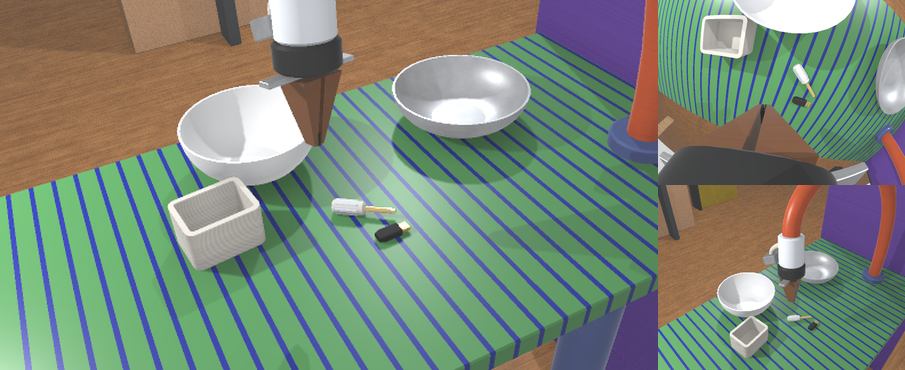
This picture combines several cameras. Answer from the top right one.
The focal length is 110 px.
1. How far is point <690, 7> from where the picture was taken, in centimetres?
around 16.6 centimetres
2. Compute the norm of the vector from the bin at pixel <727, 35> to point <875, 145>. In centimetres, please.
around 64.4 centimetres
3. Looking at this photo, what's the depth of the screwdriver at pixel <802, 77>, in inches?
around 8.6 inches
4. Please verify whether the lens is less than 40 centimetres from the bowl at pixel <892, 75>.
yes
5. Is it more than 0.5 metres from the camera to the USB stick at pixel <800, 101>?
no
